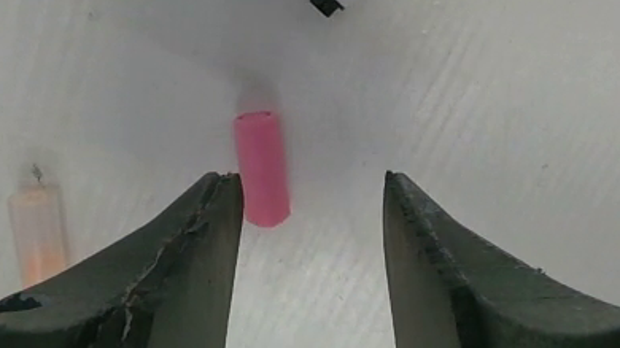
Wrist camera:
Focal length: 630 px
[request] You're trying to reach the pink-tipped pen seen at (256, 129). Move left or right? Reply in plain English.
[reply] With the gripper as reference, the pink-tipped pen seen at (256, 129) sits to the left.
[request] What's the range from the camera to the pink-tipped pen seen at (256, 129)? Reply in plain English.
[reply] The pink-tipped pen seen at (256, 129) appears at a camera distance of 169 mm.
